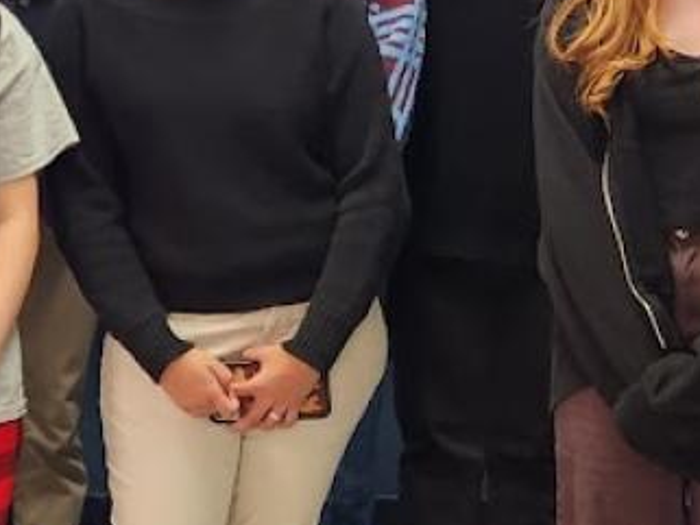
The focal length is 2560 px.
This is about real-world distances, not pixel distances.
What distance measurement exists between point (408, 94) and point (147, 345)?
2.03 feet

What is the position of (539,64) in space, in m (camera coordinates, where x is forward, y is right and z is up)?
(2.87, 0.21, 0.22)

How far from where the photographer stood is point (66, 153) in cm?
298

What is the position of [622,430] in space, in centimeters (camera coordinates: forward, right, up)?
(283, 29, -18)

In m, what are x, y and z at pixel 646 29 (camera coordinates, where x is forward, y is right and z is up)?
(2.80, 0.32, 0.25)

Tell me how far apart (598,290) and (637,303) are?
0.04 m

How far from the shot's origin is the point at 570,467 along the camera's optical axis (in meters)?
2.92

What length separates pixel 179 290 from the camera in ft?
9.79

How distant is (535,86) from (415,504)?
859mm

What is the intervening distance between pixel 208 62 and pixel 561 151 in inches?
16.7

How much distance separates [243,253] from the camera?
2970 millimetres

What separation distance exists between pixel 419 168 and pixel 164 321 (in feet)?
2.13

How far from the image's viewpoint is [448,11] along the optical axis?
3439 mm

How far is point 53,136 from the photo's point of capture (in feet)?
9.65

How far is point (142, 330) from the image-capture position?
2933 mm

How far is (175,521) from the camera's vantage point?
300 centimetres

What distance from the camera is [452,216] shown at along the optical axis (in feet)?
11.4
